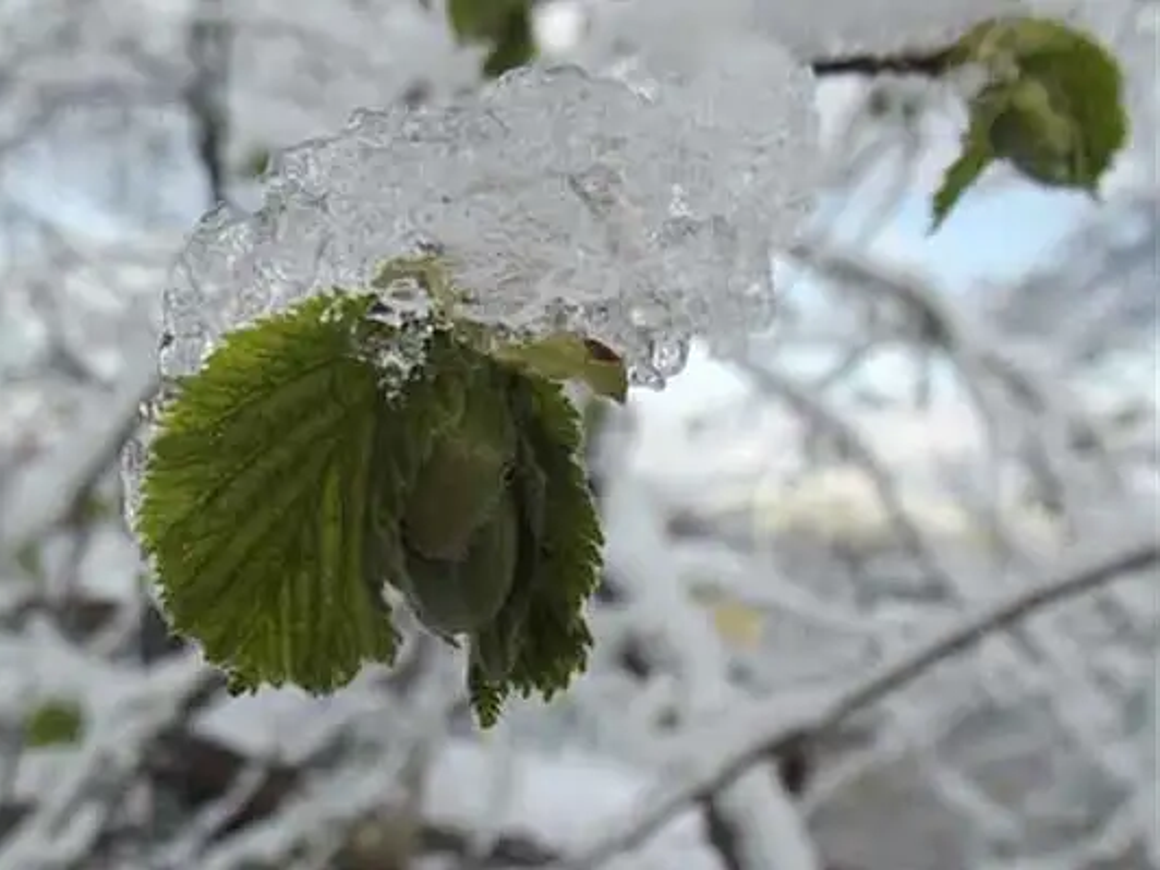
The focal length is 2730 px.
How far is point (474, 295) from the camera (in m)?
0.211
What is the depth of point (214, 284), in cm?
21.9
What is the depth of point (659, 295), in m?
0.215
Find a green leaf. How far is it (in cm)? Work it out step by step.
Pixel: (371, 506)
Edge pixels: (149, 463), (598, 546)
Size in pixels = √((598 - 149)² + (546 - 463)²) = 457 px
True size ≈ 3.6 cm
Depth = focal length · true size / size in pixels = 2730 · 3.6 / 457 = 21.5 cm
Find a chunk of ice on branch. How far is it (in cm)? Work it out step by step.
Pixel: (530, 210)
Edge pixels: (182, 258), (796, 175)
Size in pixels = √((796 - 182)² + (258 - 175)²) = 620 px
True size ≈ 5.0 cm
Depth = focal length · true size / size in pixels = 2730 · 5.0 / 620 = 22.0 cm
